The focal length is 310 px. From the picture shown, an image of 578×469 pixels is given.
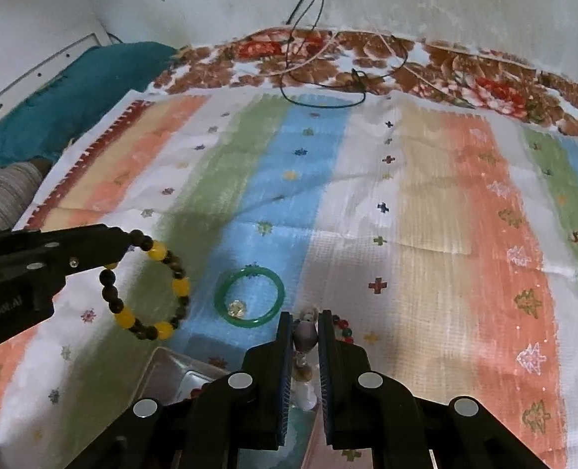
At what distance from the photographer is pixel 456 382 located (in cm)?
23.2

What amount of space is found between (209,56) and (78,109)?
428mm

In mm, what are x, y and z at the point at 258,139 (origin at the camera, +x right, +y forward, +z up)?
(-55, 522, 166)

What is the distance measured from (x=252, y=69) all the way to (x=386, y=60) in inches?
13.88

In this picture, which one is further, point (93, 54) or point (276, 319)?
point (93, 54)

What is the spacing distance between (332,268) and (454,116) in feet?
1.499

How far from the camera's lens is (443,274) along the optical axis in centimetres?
30.8

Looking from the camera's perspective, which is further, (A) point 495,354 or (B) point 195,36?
(B) point 195,36

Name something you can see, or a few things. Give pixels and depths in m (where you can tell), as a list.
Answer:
- yellow-and-brown bead bracelet (146, 293)
- small sparkling ring (236, 308)
- teal pillow (77, 103): 0.620 m

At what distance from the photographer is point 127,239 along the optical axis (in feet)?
0.483

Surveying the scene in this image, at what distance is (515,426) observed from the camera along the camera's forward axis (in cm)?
18.7

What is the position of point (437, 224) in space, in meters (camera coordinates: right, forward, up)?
(0.186, 0.355, 0.014)

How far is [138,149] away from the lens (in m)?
0.564

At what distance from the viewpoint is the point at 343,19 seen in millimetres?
734

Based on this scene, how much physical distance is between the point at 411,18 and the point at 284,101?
48.7 centimetres

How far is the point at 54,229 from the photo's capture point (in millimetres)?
440

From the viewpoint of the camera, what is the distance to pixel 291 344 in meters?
0.106

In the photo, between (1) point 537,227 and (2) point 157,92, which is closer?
(1) point 537,227
